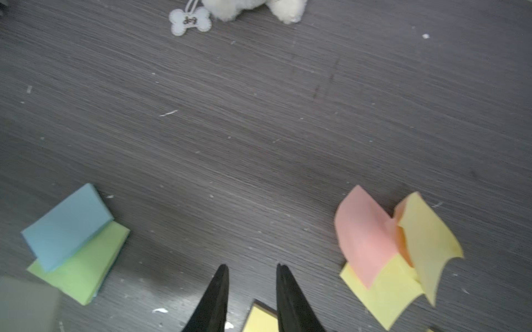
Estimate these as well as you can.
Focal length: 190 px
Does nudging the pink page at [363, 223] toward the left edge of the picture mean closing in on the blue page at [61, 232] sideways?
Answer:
yes
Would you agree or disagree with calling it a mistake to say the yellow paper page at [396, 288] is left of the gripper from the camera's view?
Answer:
agree
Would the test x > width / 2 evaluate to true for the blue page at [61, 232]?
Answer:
no
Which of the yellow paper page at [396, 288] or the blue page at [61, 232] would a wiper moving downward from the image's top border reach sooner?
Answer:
the blue page
